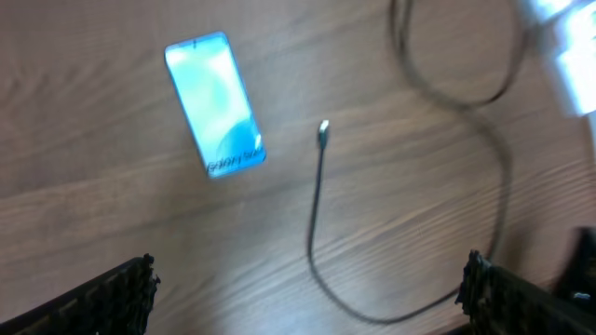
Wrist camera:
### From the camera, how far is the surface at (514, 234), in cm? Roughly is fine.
46 cm

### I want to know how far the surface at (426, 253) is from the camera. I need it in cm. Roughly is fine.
44 cm

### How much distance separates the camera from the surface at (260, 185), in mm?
387 mm

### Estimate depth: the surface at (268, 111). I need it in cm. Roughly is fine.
38 cm

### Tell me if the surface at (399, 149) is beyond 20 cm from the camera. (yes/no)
yes

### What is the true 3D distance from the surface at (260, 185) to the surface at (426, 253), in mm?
263 mm

